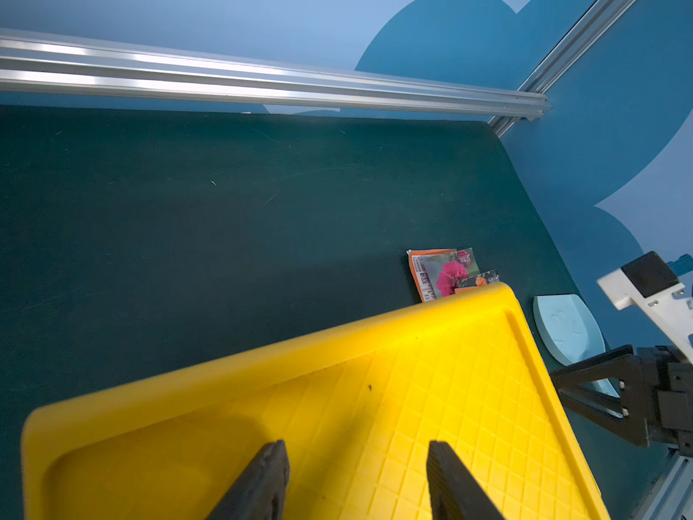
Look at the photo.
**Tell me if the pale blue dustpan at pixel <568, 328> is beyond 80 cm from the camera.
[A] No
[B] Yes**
A

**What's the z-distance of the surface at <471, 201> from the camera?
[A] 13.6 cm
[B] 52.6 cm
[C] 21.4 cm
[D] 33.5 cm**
B

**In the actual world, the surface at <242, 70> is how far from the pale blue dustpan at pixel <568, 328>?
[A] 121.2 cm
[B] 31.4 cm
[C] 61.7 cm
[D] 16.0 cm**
C

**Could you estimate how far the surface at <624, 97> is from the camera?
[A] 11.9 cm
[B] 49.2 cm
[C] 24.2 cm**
B

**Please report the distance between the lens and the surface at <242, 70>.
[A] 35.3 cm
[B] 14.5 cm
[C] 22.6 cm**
A

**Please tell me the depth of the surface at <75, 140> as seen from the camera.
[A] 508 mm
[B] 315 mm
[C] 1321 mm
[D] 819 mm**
B

